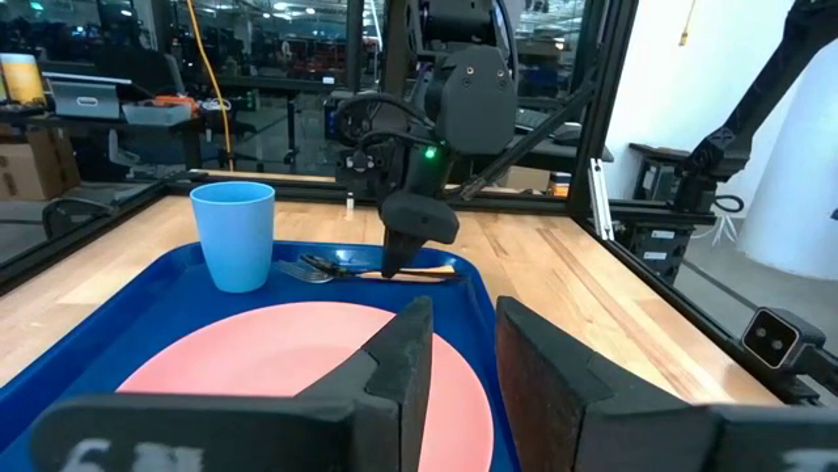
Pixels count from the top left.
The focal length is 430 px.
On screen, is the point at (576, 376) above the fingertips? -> No.
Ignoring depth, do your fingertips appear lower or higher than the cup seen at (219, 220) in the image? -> Lower.
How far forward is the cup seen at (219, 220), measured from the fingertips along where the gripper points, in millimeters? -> 292 millimeters.
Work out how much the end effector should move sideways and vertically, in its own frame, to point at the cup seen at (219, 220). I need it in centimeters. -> Left by 20.8 centimeters, then down by 6.7 centimeters.
